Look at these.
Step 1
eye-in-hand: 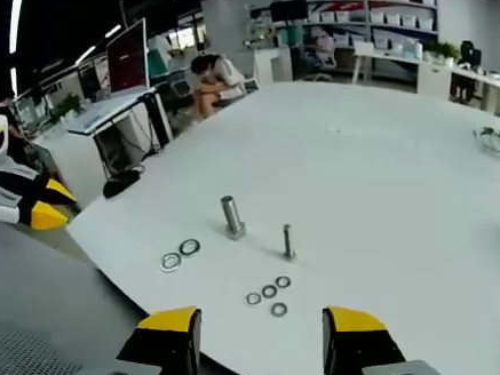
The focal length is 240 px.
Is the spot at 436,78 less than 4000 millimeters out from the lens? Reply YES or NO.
YES

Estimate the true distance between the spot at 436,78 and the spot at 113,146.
3758 millimeters

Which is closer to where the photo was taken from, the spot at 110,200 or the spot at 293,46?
the spot at 110,200

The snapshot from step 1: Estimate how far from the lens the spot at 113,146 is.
2426 millimeters

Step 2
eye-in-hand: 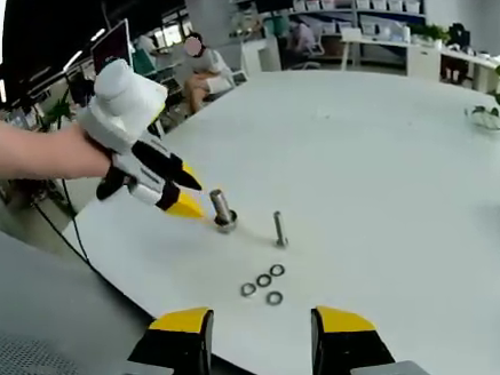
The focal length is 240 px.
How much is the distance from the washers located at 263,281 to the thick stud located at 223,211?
117 millimeters

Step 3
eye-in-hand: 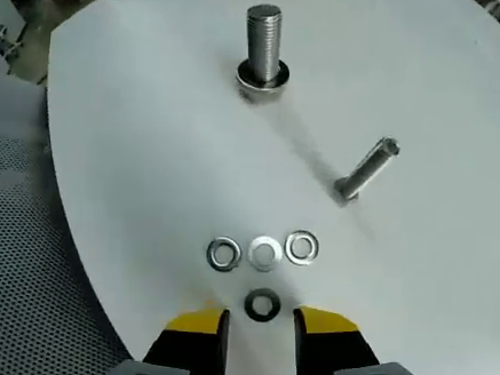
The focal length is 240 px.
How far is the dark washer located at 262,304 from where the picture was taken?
121 millimeters

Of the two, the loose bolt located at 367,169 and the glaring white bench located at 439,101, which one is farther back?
the glaring white bench

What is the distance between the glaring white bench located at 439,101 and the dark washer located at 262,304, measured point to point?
235 millimeters

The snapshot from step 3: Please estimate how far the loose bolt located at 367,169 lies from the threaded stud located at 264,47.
89 millimeters

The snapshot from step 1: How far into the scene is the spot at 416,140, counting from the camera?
528 millimeters

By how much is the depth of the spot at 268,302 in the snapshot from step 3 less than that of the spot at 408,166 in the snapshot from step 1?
318 millimeters

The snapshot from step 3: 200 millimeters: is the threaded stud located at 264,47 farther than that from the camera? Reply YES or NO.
NO

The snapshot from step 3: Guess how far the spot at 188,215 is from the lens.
140 millimeters

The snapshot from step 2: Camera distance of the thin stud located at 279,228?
299 millimeters

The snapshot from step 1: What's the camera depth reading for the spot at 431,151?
472 millimeters

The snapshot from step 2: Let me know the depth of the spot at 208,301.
274 millimeters

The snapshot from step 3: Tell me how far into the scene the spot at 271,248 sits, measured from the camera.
132 millimeters

